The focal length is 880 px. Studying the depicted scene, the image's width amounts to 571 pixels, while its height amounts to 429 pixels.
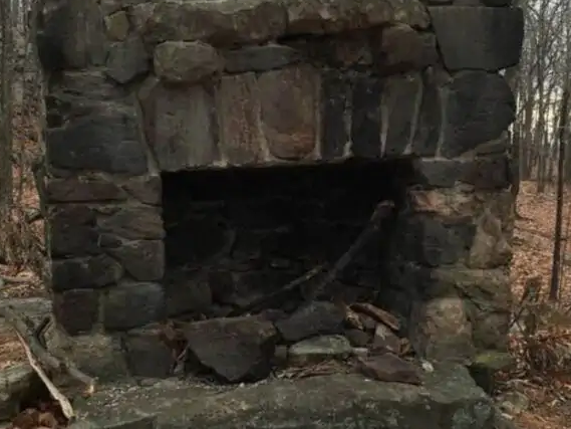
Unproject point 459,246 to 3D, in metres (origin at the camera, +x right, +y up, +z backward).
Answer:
(0.93, -0.17, -4.75)

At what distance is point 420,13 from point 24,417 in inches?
114

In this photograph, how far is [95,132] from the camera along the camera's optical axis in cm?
426

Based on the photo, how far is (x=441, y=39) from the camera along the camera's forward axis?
4567 mm

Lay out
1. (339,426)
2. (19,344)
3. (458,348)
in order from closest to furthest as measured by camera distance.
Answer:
(339,426), (458,348), (19,344)

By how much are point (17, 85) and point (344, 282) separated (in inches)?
797

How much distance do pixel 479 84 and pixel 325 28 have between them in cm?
90

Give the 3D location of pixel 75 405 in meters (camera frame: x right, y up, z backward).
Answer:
(-0.98, -0.89, -4.14)

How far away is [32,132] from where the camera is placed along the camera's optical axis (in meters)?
21.5

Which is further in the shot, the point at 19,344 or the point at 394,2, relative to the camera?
the point at 19,344

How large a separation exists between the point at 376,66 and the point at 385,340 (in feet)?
5.01

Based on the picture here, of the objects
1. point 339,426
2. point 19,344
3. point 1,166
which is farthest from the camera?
point 1,166

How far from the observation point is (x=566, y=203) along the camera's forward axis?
921 inches

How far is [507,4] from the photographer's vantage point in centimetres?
463

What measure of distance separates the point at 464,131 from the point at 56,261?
221 cm

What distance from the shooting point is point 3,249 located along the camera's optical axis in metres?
8.93

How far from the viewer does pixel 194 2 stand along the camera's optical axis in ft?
14.0

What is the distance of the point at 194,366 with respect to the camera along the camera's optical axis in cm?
459

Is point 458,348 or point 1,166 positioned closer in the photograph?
point 458,348

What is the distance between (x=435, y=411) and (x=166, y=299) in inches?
61.3

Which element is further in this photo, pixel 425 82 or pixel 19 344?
pixel 19 344

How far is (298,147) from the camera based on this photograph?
4482mm

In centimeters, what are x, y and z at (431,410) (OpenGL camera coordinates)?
(68, -91, -414)
